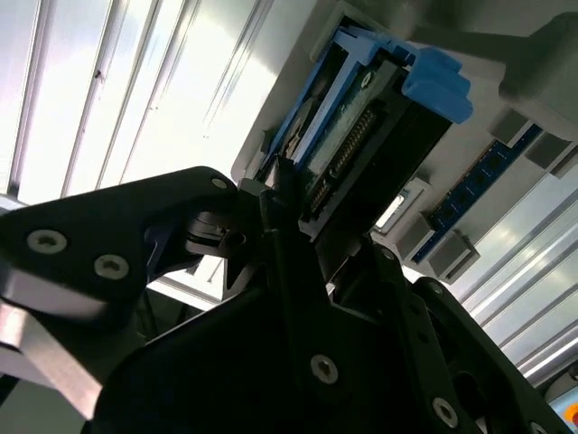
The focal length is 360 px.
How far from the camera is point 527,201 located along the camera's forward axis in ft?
0.950

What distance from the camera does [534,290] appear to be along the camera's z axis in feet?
1.104

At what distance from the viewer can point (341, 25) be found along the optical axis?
0.208 meters

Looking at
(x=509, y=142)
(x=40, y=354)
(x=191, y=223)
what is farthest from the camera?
(x=509, y=142)

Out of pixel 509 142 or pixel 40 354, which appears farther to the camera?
pixel 509 142

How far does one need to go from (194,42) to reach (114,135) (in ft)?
0.309

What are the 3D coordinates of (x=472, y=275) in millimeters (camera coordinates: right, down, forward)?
(172, 56, 330)

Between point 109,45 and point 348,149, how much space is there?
21.0 cm

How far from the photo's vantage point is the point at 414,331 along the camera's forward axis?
0.085 metres

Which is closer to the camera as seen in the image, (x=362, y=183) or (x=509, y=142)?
(x=362, y=183)

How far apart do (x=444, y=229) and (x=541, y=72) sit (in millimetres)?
175

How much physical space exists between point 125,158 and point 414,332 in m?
0.260

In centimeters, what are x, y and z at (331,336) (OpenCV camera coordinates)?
(0.9, 2.4, 7.2)

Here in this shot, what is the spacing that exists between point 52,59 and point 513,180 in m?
0.345

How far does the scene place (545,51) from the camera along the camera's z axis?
0.107 meters

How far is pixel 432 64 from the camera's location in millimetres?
92

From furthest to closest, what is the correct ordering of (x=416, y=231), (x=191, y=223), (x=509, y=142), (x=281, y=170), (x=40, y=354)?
(x=416, y=231) > (x=509, y=142) > (x=281, y=170) > (x=191, y=223) > (x=40, y=354)

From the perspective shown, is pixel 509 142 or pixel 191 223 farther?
pixel 509 142

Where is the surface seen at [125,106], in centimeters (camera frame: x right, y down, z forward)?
(-11.7, -7.9, 25.9)

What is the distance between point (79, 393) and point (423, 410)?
2.41 inches

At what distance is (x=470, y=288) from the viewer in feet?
1.110

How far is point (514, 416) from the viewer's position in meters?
0.080

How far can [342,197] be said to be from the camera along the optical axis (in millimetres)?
111
